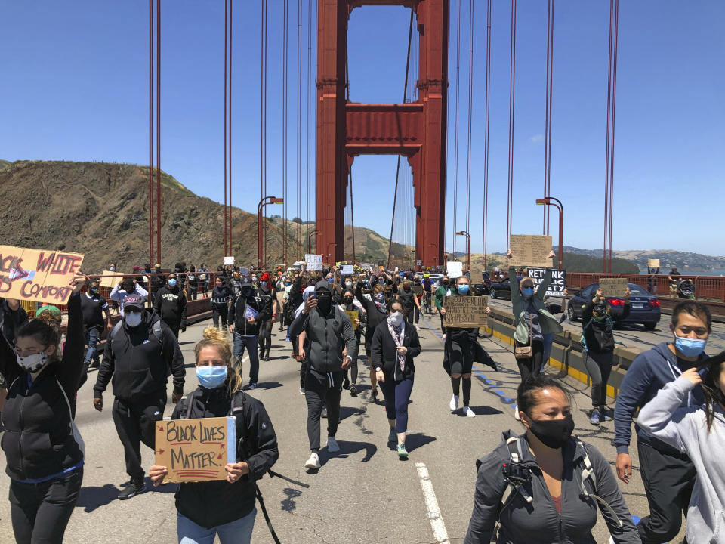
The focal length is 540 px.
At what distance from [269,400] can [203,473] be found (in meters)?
5.27

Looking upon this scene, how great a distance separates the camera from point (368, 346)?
9.48 metres

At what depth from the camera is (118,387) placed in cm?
424

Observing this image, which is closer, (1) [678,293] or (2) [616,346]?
(2) [616,346]

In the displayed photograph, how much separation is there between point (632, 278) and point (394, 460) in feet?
67.2

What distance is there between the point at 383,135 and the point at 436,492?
40491mm

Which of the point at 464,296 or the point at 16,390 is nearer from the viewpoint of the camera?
the point at 16,390

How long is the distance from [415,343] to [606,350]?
2443mm

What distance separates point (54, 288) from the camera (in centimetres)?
290

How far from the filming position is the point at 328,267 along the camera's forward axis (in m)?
28.4

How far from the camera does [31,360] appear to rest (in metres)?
2.69

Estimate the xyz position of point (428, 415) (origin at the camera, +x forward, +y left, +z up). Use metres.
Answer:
(6.88, -0.84, -1.82)

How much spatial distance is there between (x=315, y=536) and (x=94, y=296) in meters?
7.34

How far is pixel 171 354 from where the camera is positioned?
175 inches

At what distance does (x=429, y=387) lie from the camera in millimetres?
8633

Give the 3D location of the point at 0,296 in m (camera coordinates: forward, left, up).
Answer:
(3.07, 2.06, -0.14)

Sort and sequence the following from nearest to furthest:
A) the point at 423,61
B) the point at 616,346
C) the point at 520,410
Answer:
1. the point at 520,410
2. the point at 616,346
3. the point at 423,61

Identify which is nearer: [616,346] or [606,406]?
[606,406]

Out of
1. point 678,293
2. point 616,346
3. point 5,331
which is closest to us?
point 5,331

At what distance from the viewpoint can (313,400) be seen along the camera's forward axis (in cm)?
518

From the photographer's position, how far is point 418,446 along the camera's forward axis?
556 cm

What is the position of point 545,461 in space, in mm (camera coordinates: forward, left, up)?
(2078, -705, -728)

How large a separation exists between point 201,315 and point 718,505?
20.5 metres
